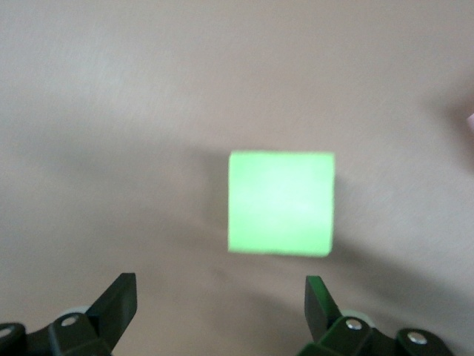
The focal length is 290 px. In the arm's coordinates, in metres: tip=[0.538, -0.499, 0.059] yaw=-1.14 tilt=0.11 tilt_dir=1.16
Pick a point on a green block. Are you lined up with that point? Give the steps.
Green block: pixel (280, 190)
Going straight down, the gripper lands at: (232, 258)
Offset right in the image ≈ 0.034 m
Offset up in the image ≈ 0.056 m
Image right, in the arm's axes = (cos(yaw), sin(yaw)) = (cos(-1.14), sin(-1.14)) = (0.418, -0.909)
Image up, in the arm's axes = (-sin(yaw), cos(yaw)) = (0.909, 0.418)
Move = offset right × image right + offset up × image up = 0.034 × (0.418, -0.909) + 0.056 × (0.909, 0.418) = (0.065, -0.007) m
Goal = tip + move = (0.538, -0.499) + (0.065, -0.007) = (0.603, -0.506) m
Distance to move = √(0.065² + (-0.007)²) = 0.065 m
Lined up (within 0.02 m)? 0.065 ≥ 0.02, so no
